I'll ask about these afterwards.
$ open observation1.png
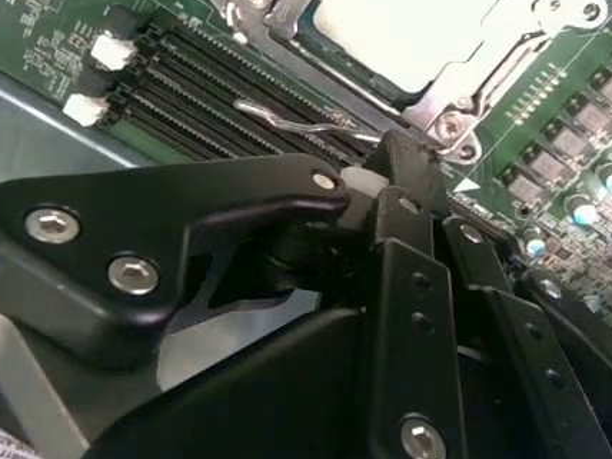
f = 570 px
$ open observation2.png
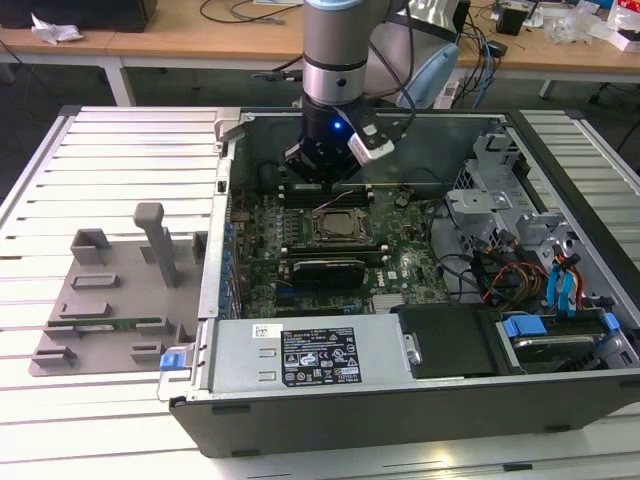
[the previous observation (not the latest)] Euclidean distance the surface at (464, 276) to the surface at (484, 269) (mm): 7
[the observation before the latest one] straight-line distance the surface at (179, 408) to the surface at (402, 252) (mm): 48
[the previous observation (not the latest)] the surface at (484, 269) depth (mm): 112
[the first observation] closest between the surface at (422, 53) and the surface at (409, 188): surface at (409, 188)
